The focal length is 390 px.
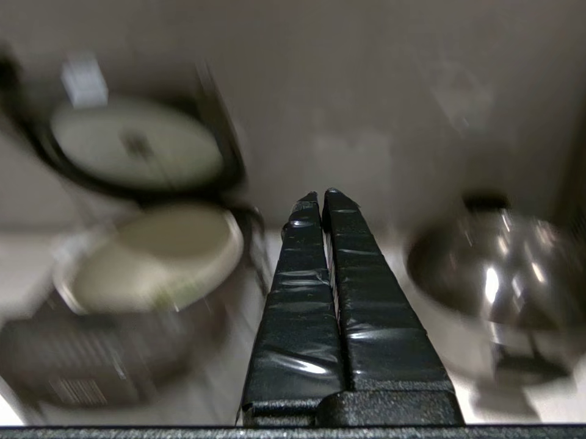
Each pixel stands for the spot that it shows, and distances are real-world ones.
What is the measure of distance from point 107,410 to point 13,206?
69.9cm

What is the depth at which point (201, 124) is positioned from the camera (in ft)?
1.59

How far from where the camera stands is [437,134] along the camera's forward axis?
642mm

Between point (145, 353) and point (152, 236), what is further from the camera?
point (152, 236)

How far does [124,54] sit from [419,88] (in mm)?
486

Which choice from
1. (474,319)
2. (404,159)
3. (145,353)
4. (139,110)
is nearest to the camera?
(145,353)

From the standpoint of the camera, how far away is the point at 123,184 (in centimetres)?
57.2

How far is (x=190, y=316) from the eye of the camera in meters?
0.36

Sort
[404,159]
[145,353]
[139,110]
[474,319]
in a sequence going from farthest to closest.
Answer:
[404,159] > [474,319] > [139,110] > [145,353]

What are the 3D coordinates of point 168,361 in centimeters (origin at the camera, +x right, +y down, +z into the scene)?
(-10.6, 12.1, 33.3)

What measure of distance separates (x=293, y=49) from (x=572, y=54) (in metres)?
0.40

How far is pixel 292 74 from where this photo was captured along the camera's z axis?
0.63 meters

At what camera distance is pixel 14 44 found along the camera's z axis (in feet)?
2.20

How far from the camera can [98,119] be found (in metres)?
0.47

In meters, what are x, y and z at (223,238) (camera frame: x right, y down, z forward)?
(-0.097, 0.027, 0.546)

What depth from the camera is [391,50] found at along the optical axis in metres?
0.59

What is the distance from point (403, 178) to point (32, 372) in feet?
1.93

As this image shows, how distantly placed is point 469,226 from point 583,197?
17.1 centimetres

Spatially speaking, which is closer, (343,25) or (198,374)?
(198,374)

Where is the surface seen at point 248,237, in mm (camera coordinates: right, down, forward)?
(-58, 24, 521)

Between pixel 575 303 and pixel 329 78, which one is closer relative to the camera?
pixel 575 303

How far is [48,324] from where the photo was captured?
0.37 meters

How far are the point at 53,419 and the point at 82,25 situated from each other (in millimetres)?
587
